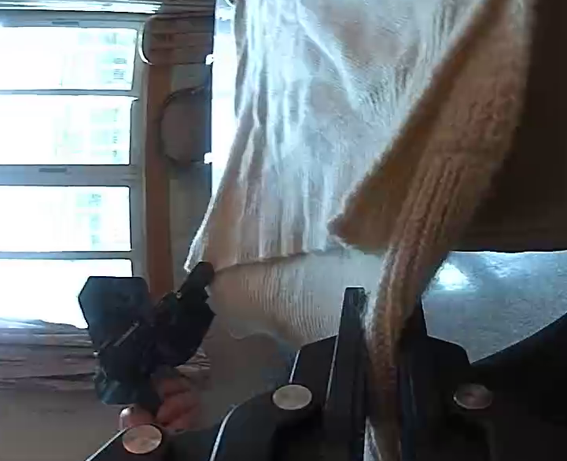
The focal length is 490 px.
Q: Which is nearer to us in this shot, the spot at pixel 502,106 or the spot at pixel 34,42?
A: That would be the spot at pixel 502,106.
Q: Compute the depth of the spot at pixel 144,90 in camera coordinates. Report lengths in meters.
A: It's roughly 2.55 metres from the lens.
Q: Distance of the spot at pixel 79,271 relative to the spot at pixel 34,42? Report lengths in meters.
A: Straight line: 1.30 metres.
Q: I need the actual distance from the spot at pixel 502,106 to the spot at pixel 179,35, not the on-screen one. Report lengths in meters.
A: Just about 2.78 metres.
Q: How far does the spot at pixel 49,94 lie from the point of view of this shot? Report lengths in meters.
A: It's roughly 2.43 metres from the lens.
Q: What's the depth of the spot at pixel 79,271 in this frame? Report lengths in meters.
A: I'd estimate 2.50 metres.
